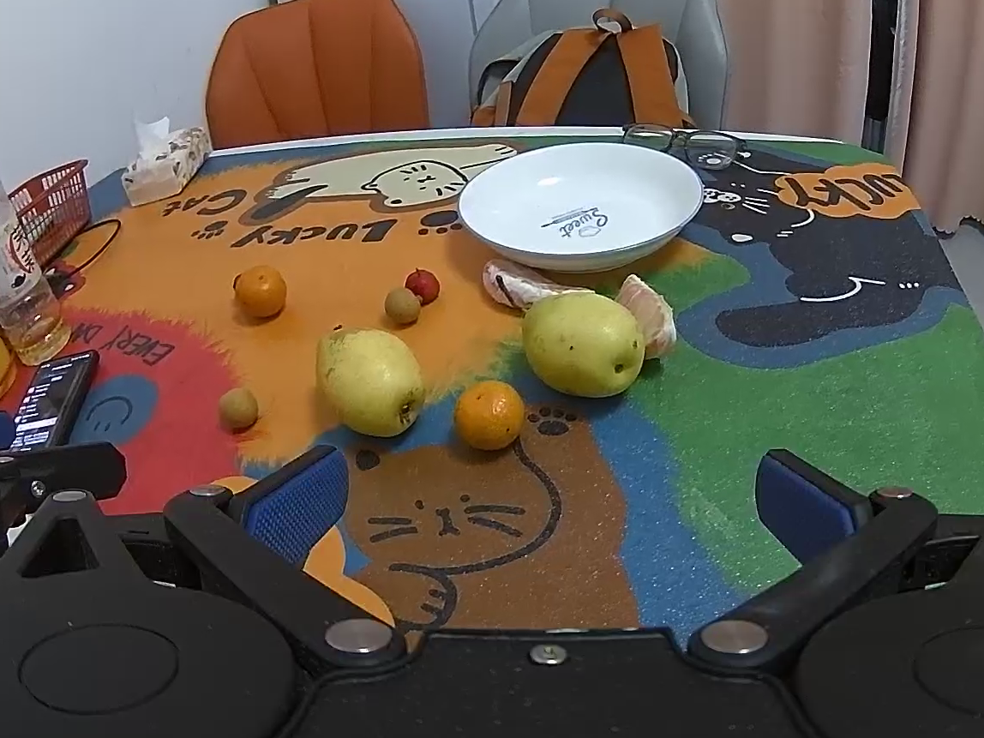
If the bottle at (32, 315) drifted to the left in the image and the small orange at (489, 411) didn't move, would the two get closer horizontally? no
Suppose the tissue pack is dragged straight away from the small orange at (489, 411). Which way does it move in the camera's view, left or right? left
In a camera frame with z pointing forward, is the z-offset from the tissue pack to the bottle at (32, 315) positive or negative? negative
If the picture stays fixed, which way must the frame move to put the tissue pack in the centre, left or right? left
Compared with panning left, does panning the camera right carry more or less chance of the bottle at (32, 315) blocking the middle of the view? less
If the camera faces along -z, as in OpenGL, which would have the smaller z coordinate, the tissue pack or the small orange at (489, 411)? the tissue pack
